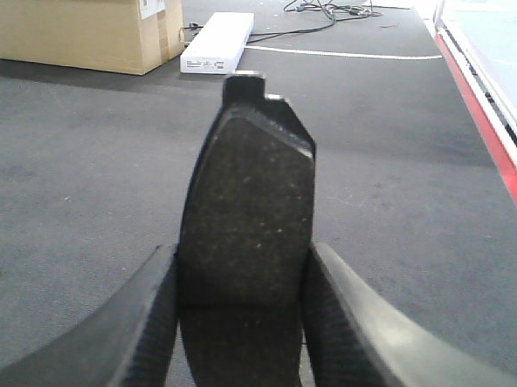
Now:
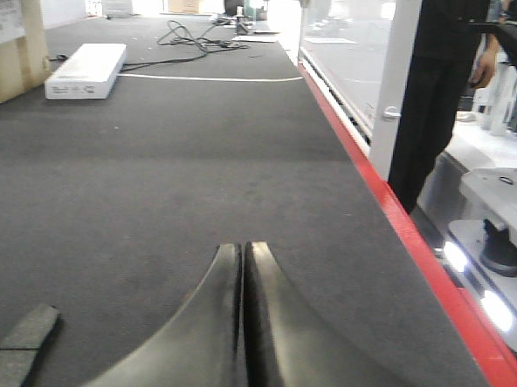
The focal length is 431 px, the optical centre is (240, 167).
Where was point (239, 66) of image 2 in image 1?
[369, 39]
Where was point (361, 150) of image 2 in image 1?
[507, 154]
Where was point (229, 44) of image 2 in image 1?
[359, 11]
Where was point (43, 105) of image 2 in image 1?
[178, 78]
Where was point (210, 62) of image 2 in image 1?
[337, 33]
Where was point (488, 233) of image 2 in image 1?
out of view
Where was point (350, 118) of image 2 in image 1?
[496, 110]
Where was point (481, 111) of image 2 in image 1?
out of view
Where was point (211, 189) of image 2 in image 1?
[336, 187]
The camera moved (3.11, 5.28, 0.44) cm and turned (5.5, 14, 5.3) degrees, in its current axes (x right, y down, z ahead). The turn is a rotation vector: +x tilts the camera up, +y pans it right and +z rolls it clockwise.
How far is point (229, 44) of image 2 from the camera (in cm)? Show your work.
Same point in image 1: (359, 11)
Lens distortion: small
Corrected for the turn = (359, 11) rotated by (-5.5, -14, -5.3) degrees = (237, 56)
Shift in y = 56 - 44 = 12 px
Pixels from centre = 56 - 167 = -111 px
Depth = (focal length * move down - pixels from centre * move ahead) / shift = (431 * 5.28 - (-111) * 0.44) / 12 = (2275.68 - (-48.84)) / 12 = 2324.52 / 12 = 193.7 cm
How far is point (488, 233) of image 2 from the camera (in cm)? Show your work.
Same point in image 1: out of view, so can't triangulate
Estimated depth: about 126.0 cm
